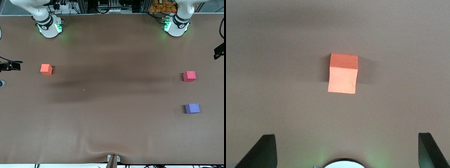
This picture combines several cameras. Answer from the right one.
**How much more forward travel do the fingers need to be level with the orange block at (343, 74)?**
around 33.3 centimeters

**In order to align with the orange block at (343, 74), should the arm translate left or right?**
left

